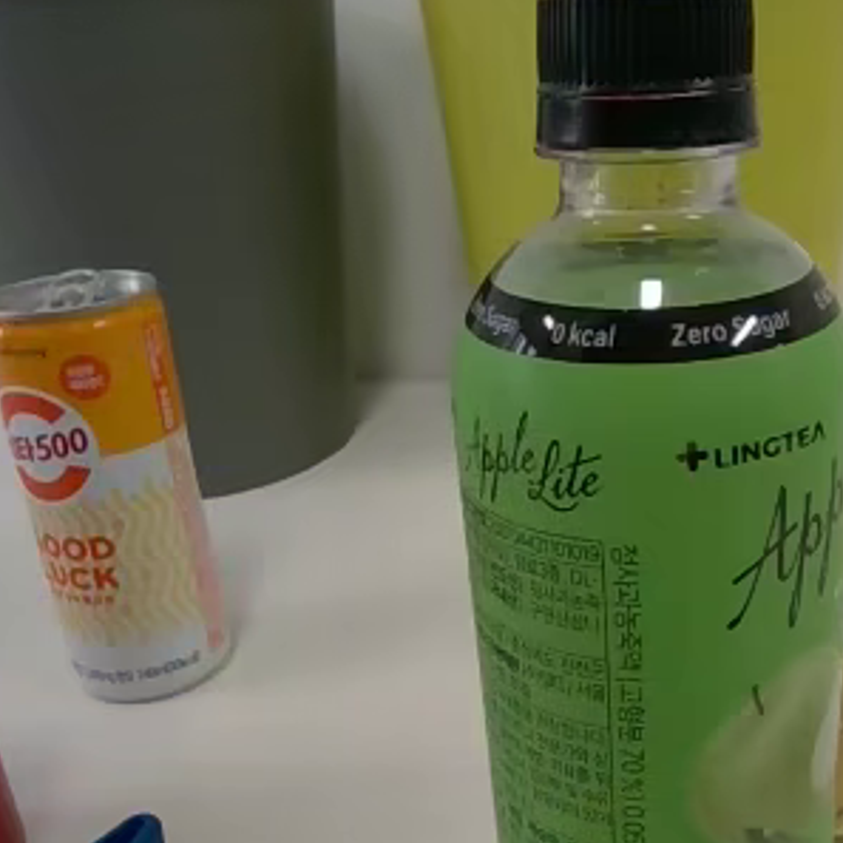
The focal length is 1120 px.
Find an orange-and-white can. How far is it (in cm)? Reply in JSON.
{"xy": [92, 412], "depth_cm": 32.5}
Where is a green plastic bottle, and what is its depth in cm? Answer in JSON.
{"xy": [654, 432], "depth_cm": 14.9}
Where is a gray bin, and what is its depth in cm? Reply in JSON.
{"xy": [200, 129], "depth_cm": 45.2}
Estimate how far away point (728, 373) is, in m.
0.15
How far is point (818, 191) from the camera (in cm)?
45.9
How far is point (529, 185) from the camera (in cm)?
44.1
